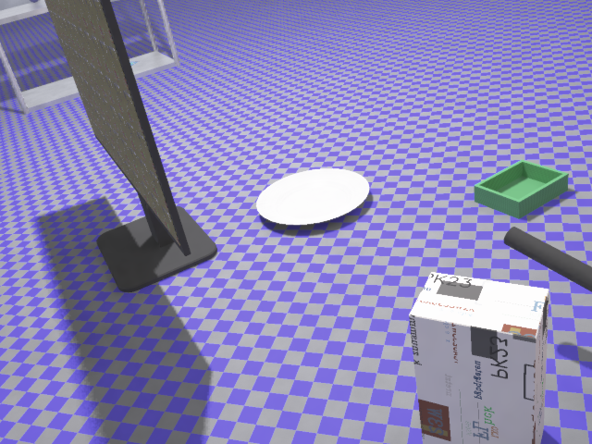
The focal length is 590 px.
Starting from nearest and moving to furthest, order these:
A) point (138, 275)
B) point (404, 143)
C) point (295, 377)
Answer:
point (295, 377)
point (138, 275)
point (404, 143)

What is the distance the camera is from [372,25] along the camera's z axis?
2.089m

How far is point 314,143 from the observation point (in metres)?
1.279

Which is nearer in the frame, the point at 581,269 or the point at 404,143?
the point at 581,269

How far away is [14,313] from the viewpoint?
3.005ft

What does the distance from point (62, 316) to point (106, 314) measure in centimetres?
7.5

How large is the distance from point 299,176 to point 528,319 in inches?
27.14

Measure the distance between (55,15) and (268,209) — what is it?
1.579ft

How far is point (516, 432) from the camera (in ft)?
1.674

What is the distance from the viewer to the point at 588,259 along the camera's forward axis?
2.578 feet

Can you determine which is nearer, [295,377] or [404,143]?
[295,377]

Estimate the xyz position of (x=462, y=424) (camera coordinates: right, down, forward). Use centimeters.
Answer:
(14.9, 18.0, 53.6)

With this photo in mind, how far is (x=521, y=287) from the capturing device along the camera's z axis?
503mm

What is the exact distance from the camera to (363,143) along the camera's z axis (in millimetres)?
1232

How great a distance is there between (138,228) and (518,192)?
65.0cm

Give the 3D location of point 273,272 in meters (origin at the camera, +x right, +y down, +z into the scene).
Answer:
(-0.034, 0.075, 0.887)

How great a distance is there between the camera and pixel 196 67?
2.053m

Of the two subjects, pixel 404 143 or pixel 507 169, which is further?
pixel 404 143

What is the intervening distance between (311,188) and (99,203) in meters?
0.455

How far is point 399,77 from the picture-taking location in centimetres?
155.4

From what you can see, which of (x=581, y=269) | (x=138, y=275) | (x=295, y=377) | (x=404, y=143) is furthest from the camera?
(x=404, y=143)

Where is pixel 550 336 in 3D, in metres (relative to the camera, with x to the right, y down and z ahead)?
(0.287, 0.129, 0.681)

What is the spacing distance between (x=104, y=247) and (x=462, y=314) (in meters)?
0.719
